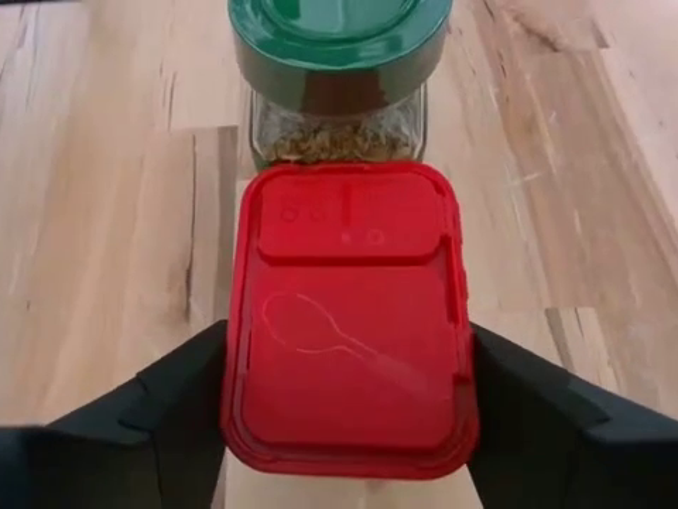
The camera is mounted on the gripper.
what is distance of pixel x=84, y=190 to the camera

20.0 centimeters

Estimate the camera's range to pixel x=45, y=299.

17.7 centimeters

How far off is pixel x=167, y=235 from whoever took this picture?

18.9 centimeters

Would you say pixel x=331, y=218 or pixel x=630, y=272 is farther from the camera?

Pixel x=630, y=272

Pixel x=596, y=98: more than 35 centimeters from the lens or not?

No

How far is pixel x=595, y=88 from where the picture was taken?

22.0 centimeters

